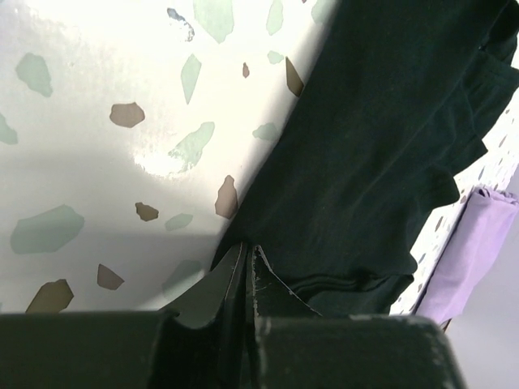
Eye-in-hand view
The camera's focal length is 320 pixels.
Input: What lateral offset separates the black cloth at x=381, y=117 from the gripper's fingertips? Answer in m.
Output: 0.072 right
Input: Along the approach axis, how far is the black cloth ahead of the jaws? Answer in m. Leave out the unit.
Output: 0.065
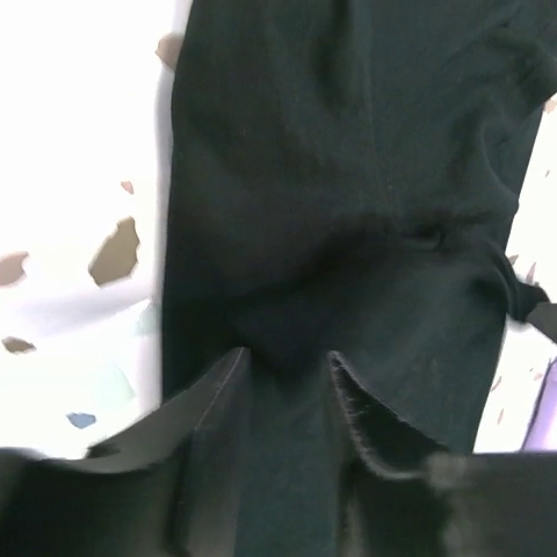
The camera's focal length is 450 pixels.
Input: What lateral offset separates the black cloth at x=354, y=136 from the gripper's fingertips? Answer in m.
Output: 0.028 right
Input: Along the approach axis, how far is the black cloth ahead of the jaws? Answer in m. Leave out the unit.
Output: 0.096
